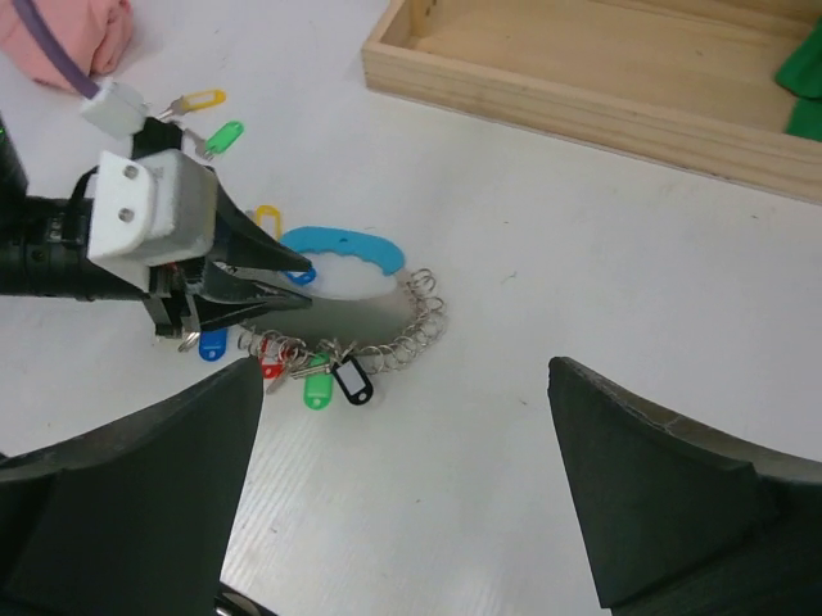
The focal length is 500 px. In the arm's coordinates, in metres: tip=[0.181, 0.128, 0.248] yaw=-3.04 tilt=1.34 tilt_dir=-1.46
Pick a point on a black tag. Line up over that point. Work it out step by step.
Black tag: pixel (357, 390)
Spot straight below the gripper: (426, 476)
Offset right in the image ~ -0.053 m
Offset up in the image ~ 0.065 m
Image right, in the arm's axes = (cos(yaw), sin(yaw)) = (cos(-3.04), sin(-3.04)) = (-0.995, -0.101)
Image up, in the arm's axes = (-sin(yaw), cos(yaw)) = (0.101, -0.995)
Move = offset right * image right + offset up * image up = -0.053 * (-0.995, -0.101) + 0.065 * (0.101, -0.995) = (0.059, -0.059) m
New position = tip + move = (0.181, 0.128) + (0.059, -0.059) = (0.240, 0.069) m
Distance to move = sqrt(0.059**2 + (-0.059)**2) = 0.083 m
Lined up before moving (within 0.02 m)? 0.083 >= 0.02, so no
